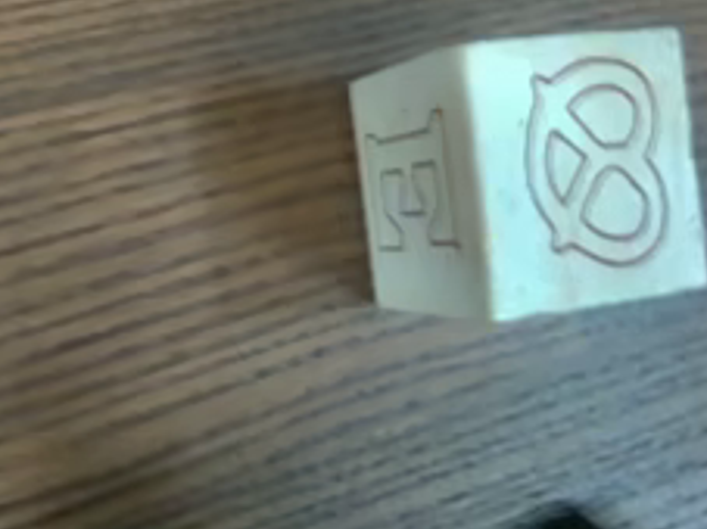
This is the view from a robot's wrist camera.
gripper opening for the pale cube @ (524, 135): 4.0 cm
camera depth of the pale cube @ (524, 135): 11.0 cm
